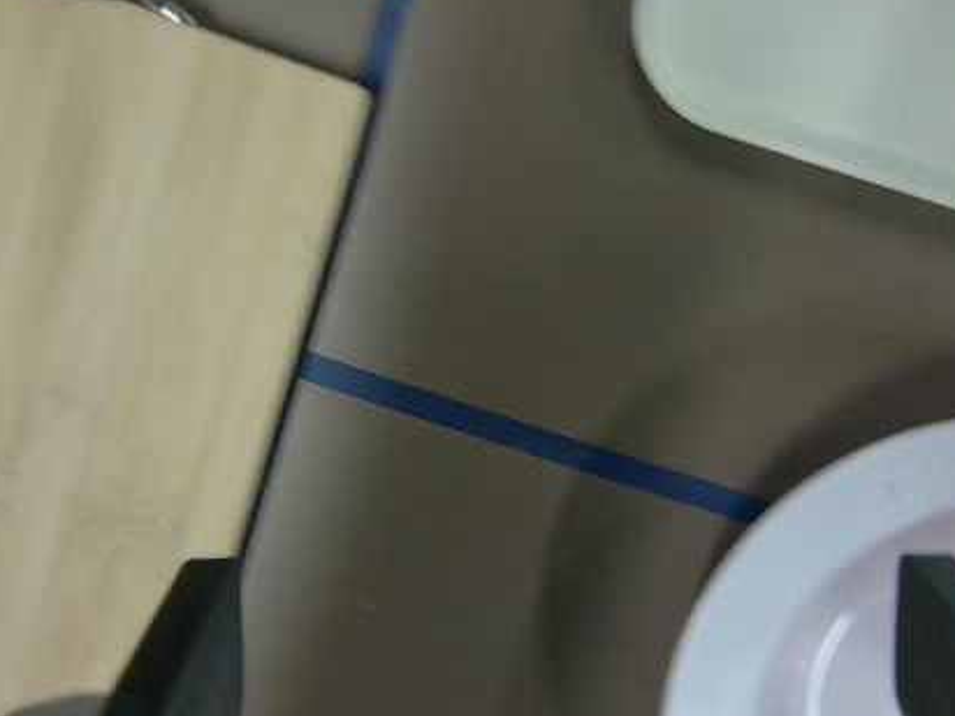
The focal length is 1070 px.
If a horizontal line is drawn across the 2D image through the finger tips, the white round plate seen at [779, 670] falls below it.
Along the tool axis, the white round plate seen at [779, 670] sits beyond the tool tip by 7.0 in.
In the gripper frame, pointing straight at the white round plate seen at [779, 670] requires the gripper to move down.
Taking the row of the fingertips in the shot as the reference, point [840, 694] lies below it.
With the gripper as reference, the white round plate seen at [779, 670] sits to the right.
